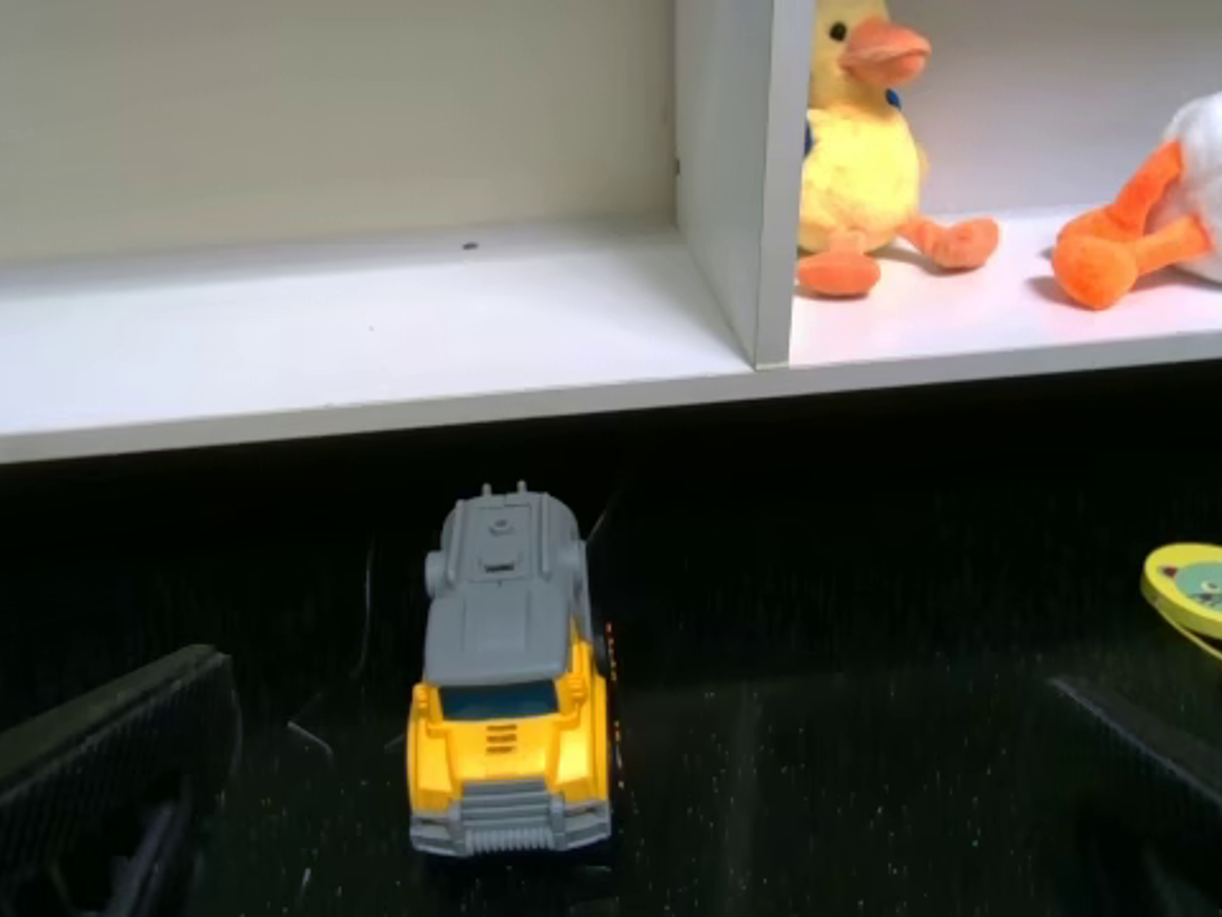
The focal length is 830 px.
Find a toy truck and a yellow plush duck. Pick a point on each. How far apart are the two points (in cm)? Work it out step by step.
Toy truck: at (507, 714), depth ≈ 22.5 cm
Yellow plush duck: at (864, 164), depth ≈ 33.8 cm
Difference across the image ≈ 23.4 cm
Depth difference = 33.8 - 22.5 = 11.3 cm
Total distance = √(difference across the image² + depth difference²) = √(23.4² + 11.3²) = 26.0 cm
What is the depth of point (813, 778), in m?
0.262
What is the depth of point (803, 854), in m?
0.241
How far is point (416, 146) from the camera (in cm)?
43.6
